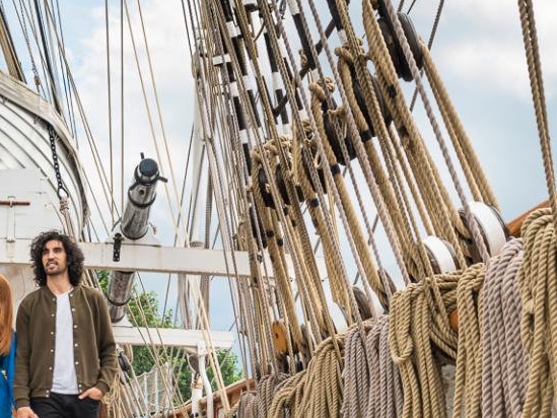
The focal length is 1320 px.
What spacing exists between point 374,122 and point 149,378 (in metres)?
11.5

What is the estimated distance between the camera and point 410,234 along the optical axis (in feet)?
13.4

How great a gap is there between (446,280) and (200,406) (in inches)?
254

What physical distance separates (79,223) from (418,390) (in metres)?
9.10

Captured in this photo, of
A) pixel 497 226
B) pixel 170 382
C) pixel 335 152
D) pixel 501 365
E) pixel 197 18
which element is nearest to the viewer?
pixel 501 365

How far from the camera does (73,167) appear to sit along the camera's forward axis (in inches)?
492

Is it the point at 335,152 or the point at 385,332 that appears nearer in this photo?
the point at 385,332

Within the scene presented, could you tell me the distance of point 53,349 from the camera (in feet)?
15.6

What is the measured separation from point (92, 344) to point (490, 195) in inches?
62.3

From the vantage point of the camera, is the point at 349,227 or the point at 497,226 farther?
the point at 349,227

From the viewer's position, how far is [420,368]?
12.1 feet

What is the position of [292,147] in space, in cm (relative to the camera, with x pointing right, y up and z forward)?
(6, 26, 561)

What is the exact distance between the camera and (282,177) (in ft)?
19.2

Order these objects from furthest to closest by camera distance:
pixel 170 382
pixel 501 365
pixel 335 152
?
1. pixel 170 382
2. pixel 335 152
3. pixel 501 365

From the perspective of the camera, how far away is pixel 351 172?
4984 millimetres

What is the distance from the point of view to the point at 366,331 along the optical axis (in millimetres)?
4351

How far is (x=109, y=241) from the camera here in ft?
32.6

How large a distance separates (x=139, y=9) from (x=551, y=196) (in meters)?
6.30

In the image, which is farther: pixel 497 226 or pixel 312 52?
pixel 312 52

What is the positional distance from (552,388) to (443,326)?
2.61 feet

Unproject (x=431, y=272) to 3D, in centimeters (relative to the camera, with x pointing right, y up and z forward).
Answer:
(43, -18, 376)

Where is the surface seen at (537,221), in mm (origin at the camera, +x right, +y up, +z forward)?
(587, -31, 3101)

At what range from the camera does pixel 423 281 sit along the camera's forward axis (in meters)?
3.78
